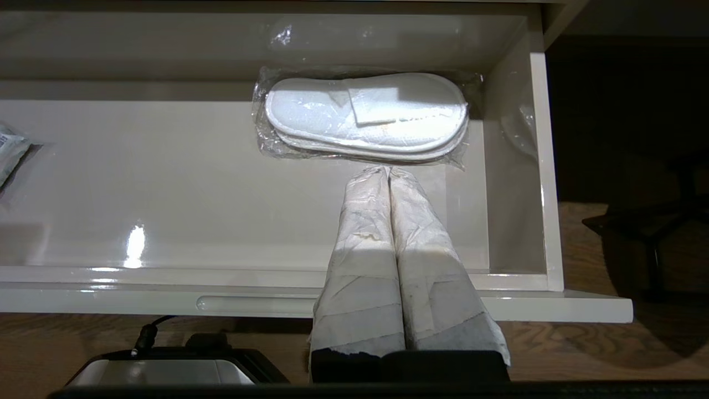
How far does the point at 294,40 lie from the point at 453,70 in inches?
8.57

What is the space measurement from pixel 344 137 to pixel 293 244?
162 mm

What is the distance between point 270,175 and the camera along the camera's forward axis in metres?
0.506

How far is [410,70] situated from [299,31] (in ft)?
0.547

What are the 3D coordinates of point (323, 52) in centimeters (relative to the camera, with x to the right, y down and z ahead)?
(-4.2, -18.7, 45.3)

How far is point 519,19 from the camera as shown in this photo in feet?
1.203

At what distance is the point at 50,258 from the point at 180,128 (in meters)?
0.251

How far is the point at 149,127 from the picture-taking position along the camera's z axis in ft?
1.710

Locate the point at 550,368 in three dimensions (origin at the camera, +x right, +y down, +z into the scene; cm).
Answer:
(46.0, 40.0, 82.9)

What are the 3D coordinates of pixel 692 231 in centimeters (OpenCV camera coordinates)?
(84.6, 8.2, 88.4)

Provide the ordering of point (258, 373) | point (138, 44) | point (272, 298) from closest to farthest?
point (272, 298) < point (138, 44) < point (258, 373)

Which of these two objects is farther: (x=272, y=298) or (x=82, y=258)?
(x=82, y=258)

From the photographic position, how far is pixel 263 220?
0.494 m

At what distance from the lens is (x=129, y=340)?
846 mm

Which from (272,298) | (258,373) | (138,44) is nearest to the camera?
(272,298)

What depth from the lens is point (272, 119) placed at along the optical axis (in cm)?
49.4

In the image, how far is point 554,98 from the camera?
0.952m

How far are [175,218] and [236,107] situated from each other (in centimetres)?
18.2

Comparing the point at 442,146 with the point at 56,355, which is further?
the point at 56,355

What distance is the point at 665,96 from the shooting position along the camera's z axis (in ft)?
3.115

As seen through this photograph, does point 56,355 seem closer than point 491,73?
No

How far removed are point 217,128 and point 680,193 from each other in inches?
43.64

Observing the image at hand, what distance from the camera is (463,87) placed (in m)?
0.496
